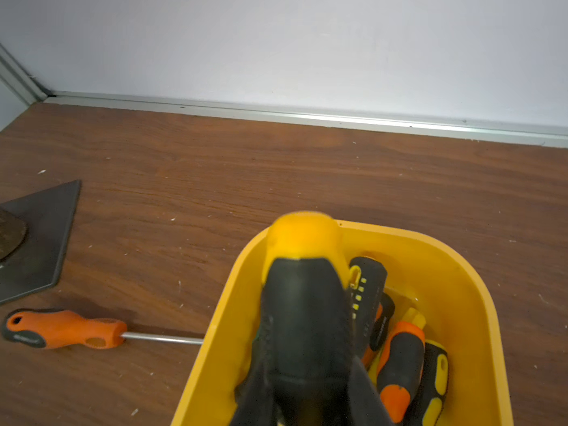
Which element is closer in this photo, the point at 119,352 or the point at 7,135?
the point at 119,352

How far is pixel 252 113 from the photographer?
41.1cm

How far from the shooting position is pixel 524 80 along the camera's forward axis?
0.28m

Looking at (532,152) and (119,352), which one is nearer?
(119,352)

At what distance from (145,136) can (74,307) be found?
252mm

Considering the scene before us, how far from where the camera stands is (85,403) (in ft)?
0.75

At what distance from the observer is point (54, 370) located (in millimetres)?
248

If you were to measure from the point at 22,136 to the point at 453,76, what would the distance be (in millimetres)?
660

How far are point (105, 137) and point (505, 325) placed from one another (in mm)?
553

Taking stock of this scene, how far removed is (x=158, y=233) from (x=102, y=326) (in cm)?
10.7

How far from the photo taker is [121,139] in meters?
0.44

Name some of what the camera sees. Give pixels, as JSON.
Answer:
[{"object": "black-and-yellow screwdriver", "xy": [301, 302]}]

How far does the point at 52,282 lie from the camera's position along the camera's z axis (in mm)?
298

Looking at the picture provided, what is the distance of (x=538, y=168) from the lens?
282 millimetres

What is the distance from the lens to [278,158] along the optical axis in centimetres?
35.8

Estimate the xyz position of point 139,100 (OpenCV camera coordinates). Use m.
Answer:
(-0.245, -0.179, 0.484)

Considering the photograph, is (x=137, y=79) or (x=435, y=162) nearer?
(x=435, y=162)

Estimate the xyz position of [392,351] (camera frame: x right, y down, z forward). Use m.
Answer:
(0.069, 0.082, 0.168)
